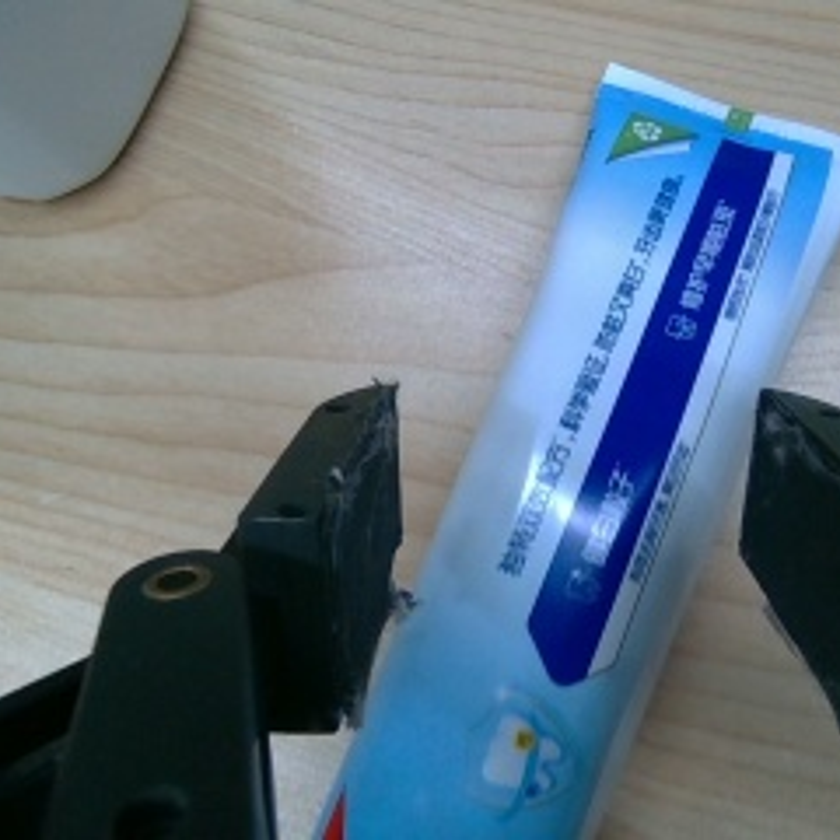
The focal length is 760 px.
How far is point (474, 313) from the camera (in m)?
0.156
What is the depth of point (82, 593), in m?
0.146
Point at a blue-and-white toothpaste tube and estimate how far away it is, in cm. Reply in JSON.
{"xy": [719, 190], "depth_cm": 14.2}
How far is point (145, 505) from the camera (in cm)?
15.0
